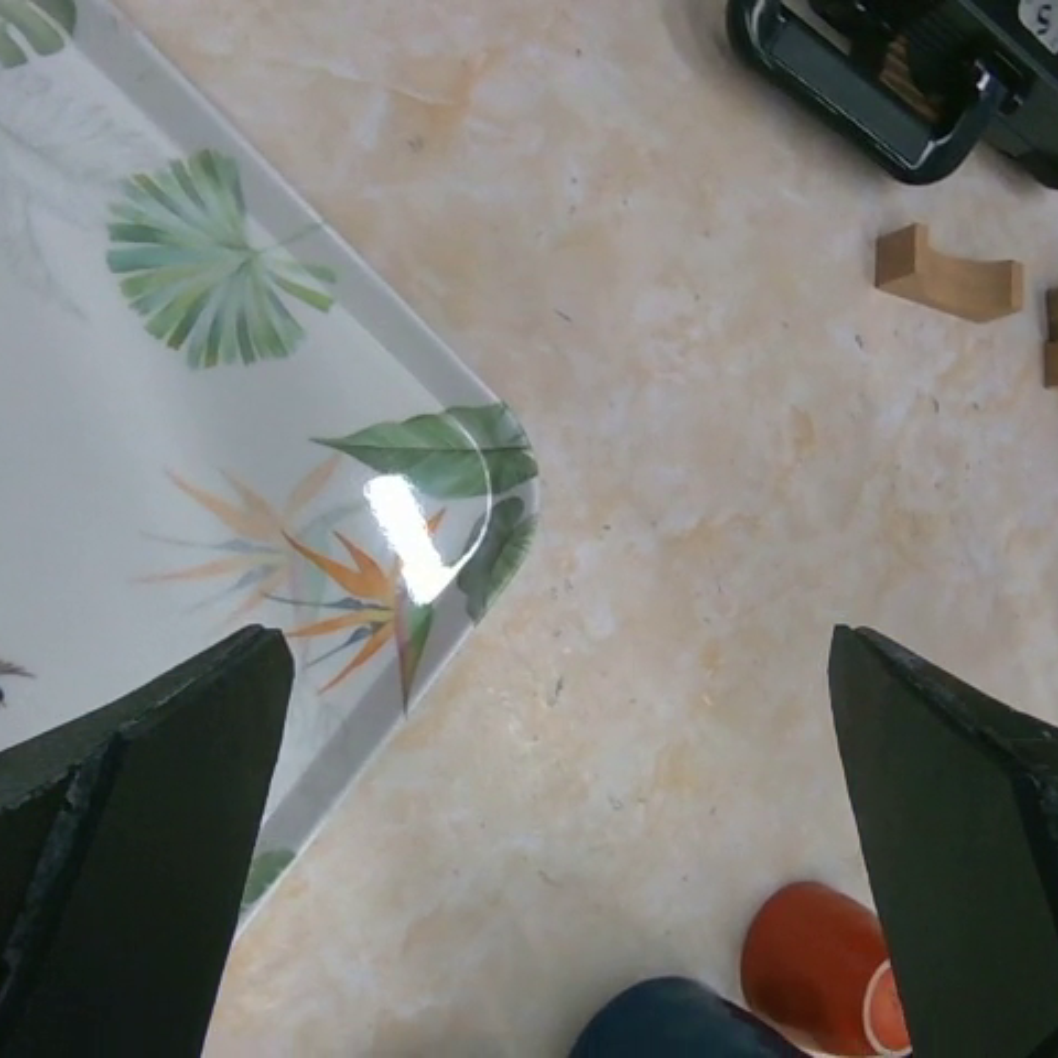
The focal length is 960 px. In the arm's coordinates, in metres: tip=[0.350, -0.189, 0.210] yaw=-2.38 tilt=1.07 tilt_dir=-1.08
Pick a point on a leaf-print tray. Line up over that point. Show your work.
Leaf-print tray: pixel (42, 419)
Spot straight below the gripper: (303, 657)
Gap right in the picture ≈ -0.082 m
Gap up in the picture ≈ 0.069 m
Picture right, in the arm's axes = (cos(yaw), sin(yaw)) = (cos(-2.38), sin(-2.38)) = (-0.724, -0.690)
Picture up, in the arm's axes = (-sin(yaw), cos(yaw)) = (0.690, -0.724)
Move = gap right × picture right + gap up × picture up = -0.082 × (-0.724, -0.690) + 0.069 × (0.690, -0.724) = (0.107, 0.007) m
New position = tip + move = (0.350, -0.189) + (0.107, 0.007) = (0.457, -0.182) m
Length of the move = √(0.107² + 0.007²) = 0.107 m
Lined up before the move (within 0.02 m)? 0.107 ≥ 0.02, so no
